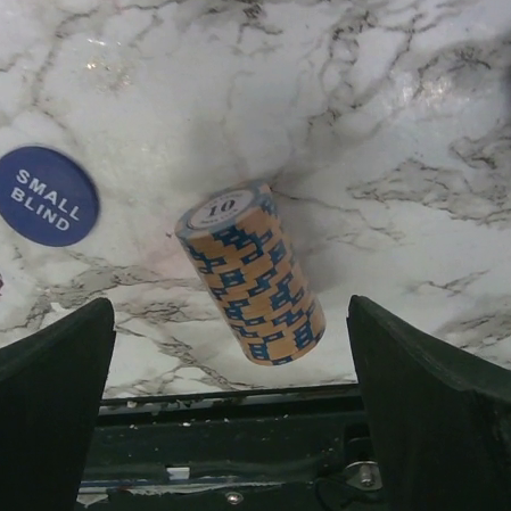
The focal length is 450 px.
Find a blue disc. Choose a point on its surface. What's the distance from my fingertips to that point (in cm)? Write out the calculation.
Where the fingertips would meet: at (230, 308), depth ~ 14.9 cm
Blue disc: at (43, 192), depth ~ 19.5 cm
Ahead = object depth - fingertip depth = 19.5 - 14.9 = 4.6 cm
Right of the fingertips ~ -8.4 cm
Down from the fingertips ~ -4.5 cm
Straight-line distance = sqrt(ahead**2 + right**2 + down**2) = sqrt(4.6**2 + (-8.4)**2 + (-4.5)**2) = 10.6 cm
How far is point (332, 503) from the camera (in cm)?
30.1
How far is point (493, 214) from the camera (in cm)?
18.3
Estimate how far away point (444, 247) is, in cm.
19.4
